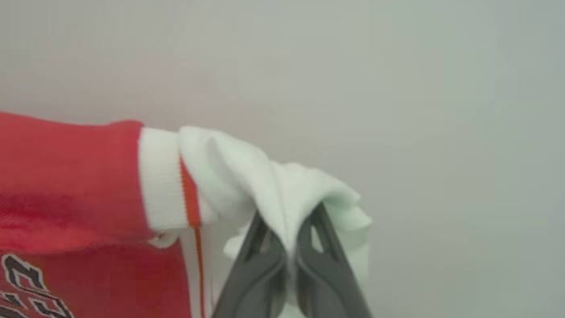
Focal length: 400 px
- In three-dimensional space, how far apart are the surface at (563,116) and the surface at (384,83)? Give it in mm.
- 113 millimeters
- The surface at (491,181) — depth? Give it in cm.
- 26 centimeters
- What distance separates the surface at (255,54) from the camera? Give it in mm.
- 256 millimeters
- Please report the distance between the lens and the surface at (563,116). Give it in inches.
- 9 inches
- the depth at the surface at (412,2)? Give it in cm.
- 23 centimeters
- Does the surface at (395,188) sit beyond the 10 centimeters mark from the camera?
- Yes
